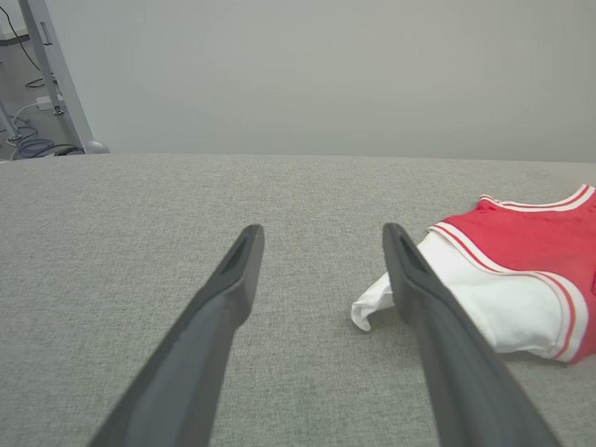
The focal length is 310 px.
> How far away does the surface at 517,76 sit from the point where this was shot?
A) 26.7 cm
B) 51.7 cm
B
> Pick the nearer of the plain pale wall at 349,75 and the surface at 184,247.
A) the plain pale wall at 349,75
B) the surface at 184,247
B
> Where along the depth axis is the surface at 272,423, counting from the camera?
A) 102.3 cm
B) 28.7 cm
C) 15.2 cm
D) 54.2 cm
C
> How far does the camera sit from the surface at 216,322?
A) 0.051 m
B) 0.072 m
B
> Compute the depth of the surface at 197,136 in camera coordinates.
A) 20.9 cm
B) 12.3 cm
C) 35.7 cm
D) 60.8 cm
D
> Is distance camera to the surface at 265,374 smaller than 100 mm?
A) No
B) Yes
A
